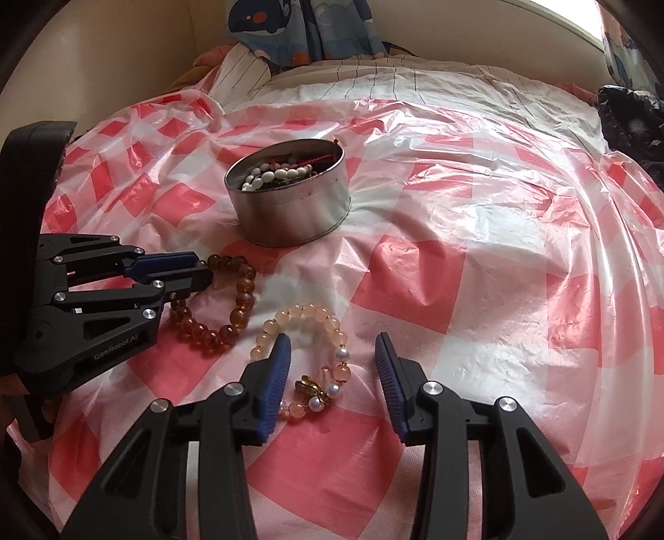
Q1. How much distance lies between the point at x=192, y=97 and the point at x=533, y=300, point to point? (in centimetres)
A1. ~68.5 cm

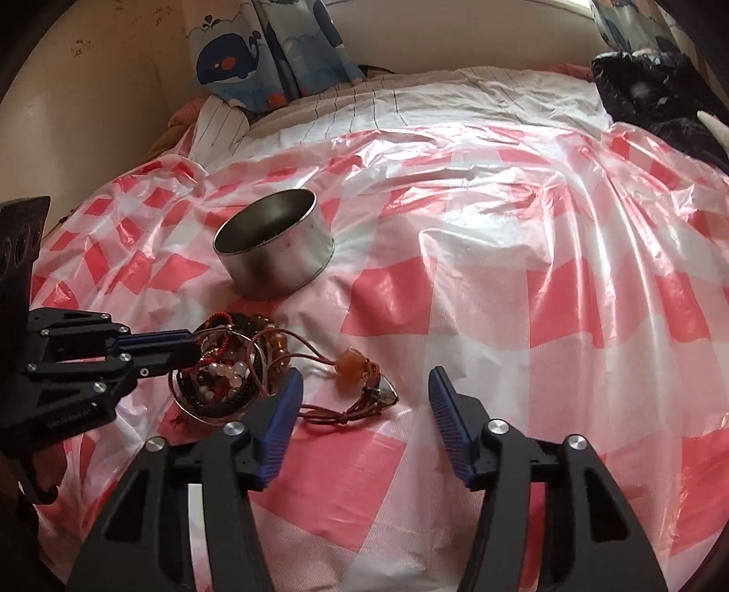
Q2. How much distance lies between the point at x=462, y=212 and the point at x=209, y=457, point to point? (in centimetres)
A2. ~21.7 cm

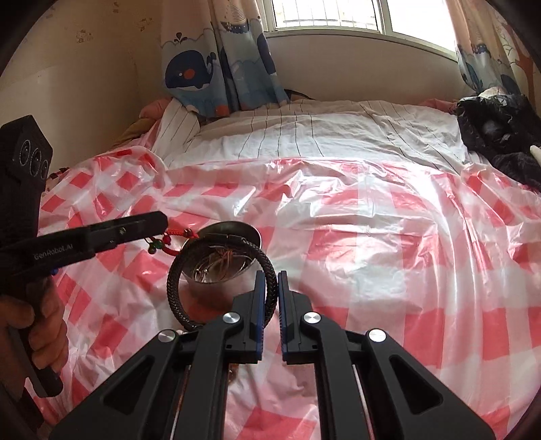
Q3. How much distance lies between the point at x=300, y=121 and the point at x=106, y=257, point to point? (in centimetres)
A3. ~67.3 cm

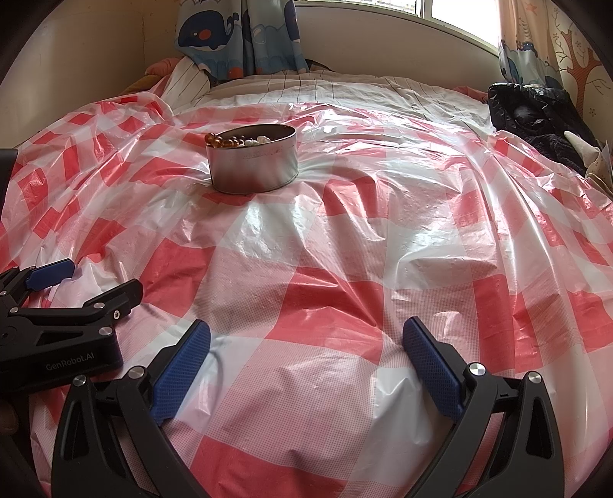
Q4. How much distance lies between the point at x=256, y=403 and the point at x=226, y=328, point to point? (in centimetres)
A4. ~4.5 cm

